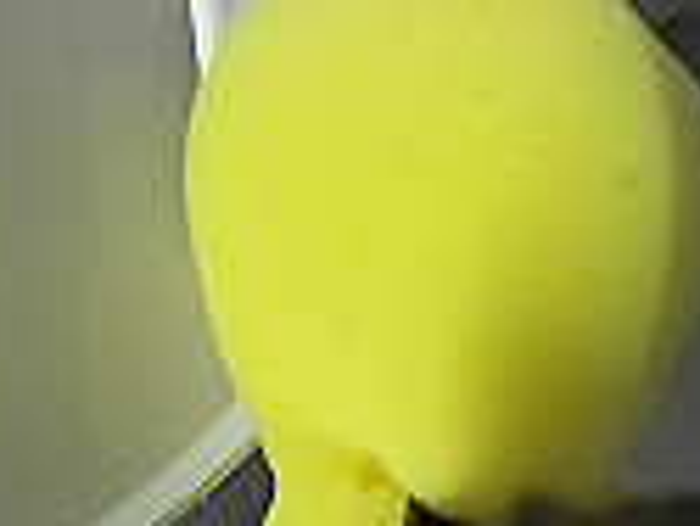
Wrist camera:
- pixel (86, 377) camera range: 0.19 m.
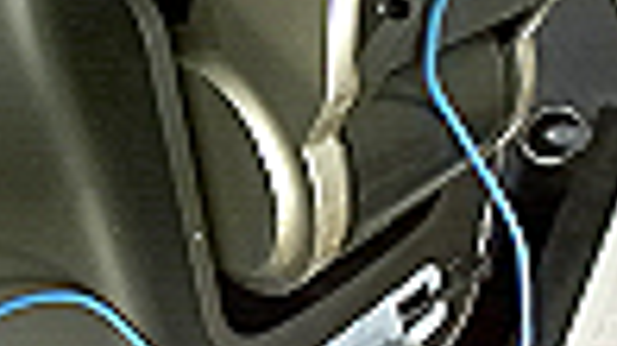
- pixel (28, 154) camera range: 0.22 m.
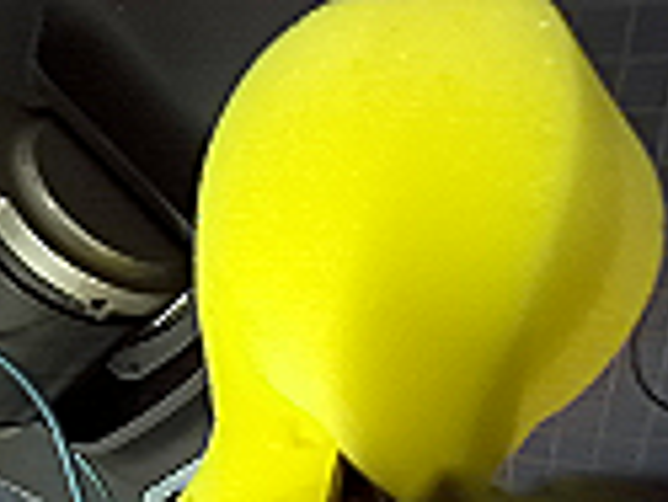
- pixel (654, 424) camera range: 0.66 m.
